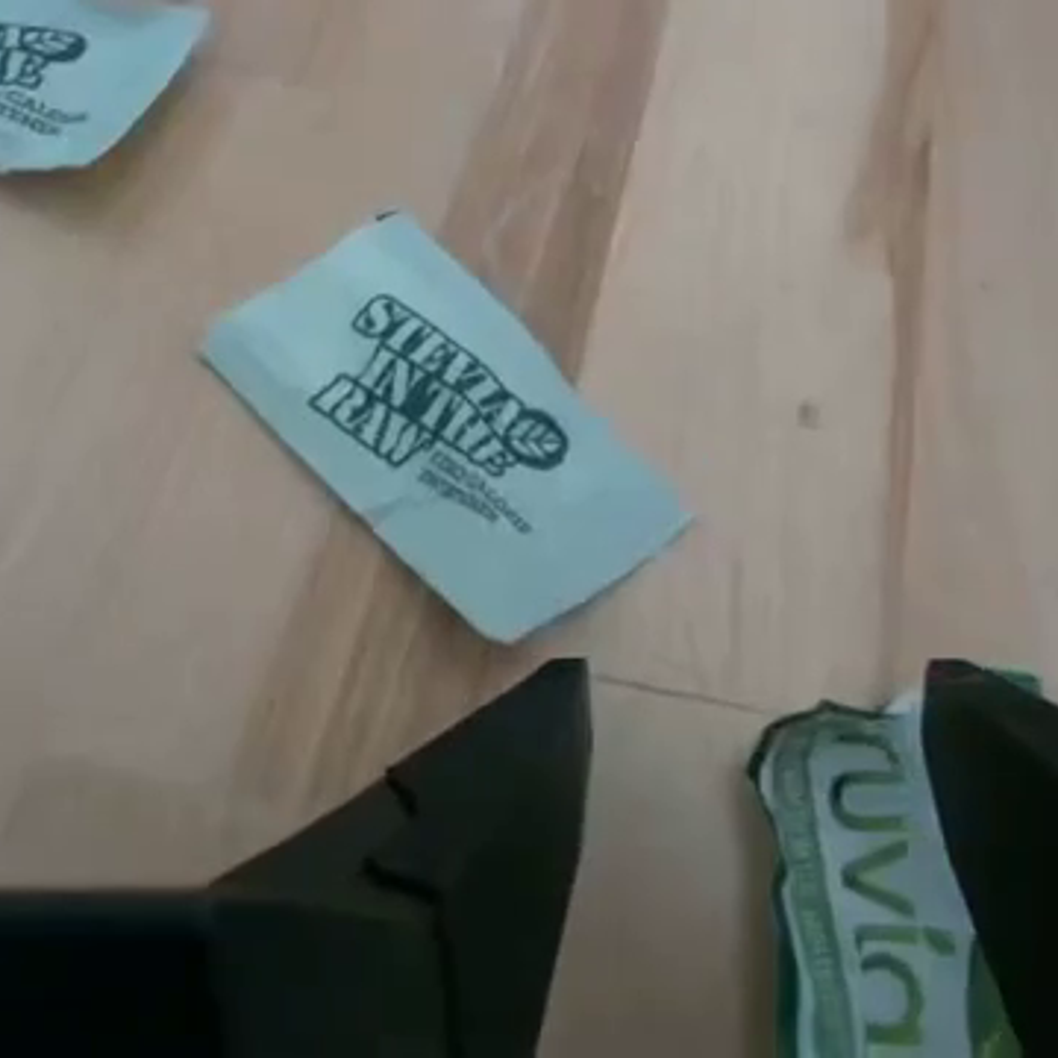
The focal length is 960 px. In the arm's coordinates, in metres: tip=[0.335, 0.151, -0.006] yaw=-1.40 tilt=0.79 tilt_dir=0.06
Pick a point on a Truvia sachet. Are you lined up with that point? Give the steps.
Truvia sachet: at (859, 886)
Where the gripper would land, going straight down: (741, 713)
Offset right in the picture ≈ 0.013 m
Offset up in the picture ≈ -0.020 m
Picture right, in the arm's axes = (cos(yaw), sin(yaw)) = (cos(-1.40), sin(-1.40)) = (0.170, -0.985)
Picture up, in the arm's axes = (-sin(yaw), cos(yaw)) = (0.985, 0.170)
Move = offset right × picture right + offset up × picture up = 0.013 × (0.170, -0.985) + (-0.020) × (0.985, 0.170) = (-0.017, -0.016) m
Goal = tip + move = (0.335, 0.151) + (-0.017, -0.016) = (0.318, 0.135) m
Length of the move = √((-0.017)² + (-0.016)²) = 0.023 m
Lined up (within 0.02 m)? 0.023 ≥ 0.02, so no
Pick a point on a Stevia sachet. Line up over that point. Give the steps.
Stevia sachet: at (442, 462)
Where the gripper would land, going straight down: (741, 713)
Offset right in the picture ≈ -0.039 m
Offset up in the picture ≈ 0.030 m
Picture right, in the arm's axes = (cos(yaw), sin(yaw)) = (cos(-1.40), sin(-1.40)) = (0.170, -0.985)
Picture up, in the arm's axes = (-sin(yaw), cos(yaw)) = (0.985, 0.170)
Move = offset right × picture right + offset up × picture up = -0.039 × (0.170, -0.985) + 0.030 × (0.985, 0.170) = (0.023, 0.044) m
Goal = tip + move = (0.335, 0.151) + (0.023, 0.044) = (0.358, 0.195) m
Length of the move = √(0.023² + 0.044²) = 0.050 m
Lined up before the move (within 0.02 m)? 0.050 ≥ 0.02, so no
